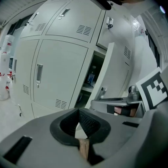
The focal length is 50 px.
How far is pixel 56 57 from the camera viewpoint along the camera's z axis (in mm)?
200

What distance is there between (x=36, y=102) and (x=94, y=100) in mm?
391

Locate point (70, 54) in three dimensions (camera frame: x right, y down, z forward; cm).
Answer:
(-5.9, -13.7, 20.7)

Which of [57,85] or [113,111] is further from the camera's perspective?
[57,85]

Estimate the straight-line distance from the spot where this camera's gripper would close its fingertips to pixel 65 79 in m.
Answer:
0.17

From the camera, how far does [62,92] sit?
24.9 centimetres

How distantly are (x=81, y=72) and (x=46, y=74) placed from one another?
0.610ft

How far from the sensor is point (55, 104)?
0.868 feet

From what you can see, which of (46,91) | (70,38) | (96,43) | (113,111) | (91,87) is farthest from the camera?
(91,87)

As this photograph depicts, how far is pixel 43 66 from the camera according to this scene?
20.0 cm

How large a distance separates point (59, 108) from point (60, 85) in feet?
0.53

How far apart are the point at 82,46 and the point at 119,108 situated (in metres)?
0.27

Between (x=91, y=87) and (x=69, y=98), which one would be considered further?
(x=91, y=87)

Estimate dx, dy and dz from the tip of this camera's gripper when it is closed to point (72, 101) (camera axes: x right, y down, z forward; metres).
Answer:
(-0.065, 0.049, 0.160)

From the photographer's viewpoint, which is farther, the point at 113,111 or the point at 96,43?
the point at 96,43

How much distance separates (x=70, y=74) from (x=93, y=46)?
0.589ft

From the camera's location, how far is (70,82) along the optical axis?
0.24m

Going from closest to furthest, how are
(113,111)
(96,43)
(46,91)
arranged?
(113,111)
(96,43)
(46,91)

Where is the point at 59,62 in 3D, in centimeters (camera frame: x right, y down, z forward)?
(-11.5, -10.7, 20.8)

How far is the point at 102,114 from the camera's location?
2.90 inches

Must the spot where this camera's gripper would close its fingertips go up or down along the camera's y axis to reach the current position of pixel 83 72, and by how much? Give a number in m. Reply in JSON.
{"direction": "up", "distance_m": 0.108}

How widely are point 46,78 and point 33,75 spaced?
0.308 feet

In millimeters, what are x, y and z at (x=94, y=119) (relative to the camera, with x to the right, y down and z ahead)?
(16, 48, 59)

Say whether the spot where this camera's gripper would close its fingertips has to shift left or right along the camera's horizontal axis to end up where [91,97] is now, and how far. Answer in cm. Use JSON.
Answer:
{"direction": "right", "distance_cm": 2.8}

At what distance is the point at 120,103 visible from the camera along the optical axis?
0.255 feet

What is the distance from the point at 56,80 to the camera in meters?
0.23

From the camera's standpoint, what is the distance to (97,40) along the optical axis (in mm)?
202
